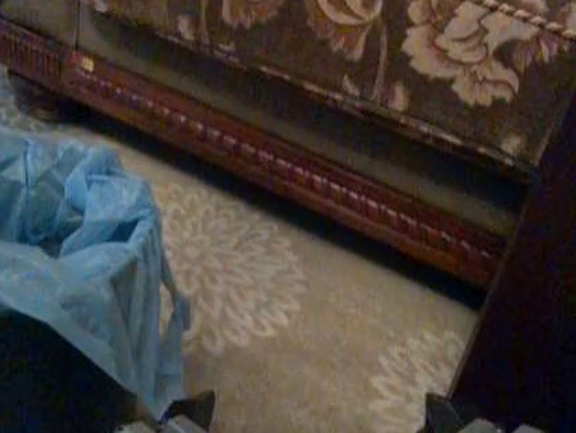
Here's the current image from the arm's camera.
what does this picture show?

a gripper's view of a beige flower-patterned carpet, with a blue plastic bag lining a dark bin on the left and a carved-wood sofa with floral fabric behind it.

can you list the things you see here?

a blue plastic bag in a dark bin, a floral sofa with a carved wooden base, a patterned carpet, a dark panel on the right and two gripper tips.

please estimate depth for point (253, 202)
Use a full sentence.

The image puts point (253, 202) at a depth of 1.059 metres.

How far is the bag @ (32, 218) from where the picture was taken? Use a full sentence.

The image puts the bag @ (32, 218) at a depth of 0.400 metres.

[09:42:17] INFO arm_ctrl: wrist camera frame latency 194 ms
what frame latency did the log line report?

it reported a latency of 194 ms.

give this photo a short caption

blue-lined bin near a floral sofa

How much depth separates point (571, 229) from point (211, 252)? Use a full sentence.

The depth of point (211, 252) minus the depth of point (571, 229) comes out to 0.424 metres.

